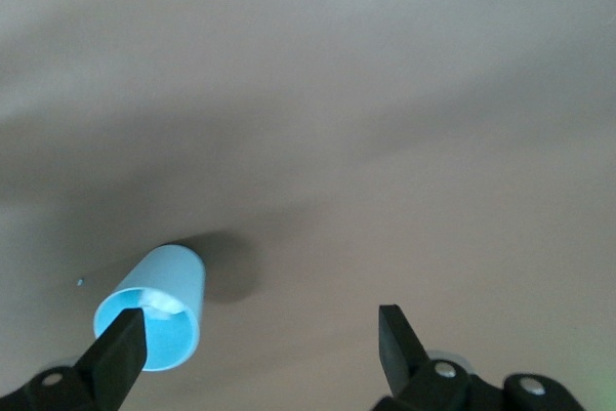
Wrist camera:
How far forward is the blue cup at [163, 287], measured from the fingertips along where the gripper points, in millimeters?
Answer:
117 mm ahead.
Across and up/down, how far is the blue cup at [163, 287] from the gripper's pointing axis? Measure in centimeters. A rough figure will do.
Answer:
Move 8 cm left and 4 cm down.
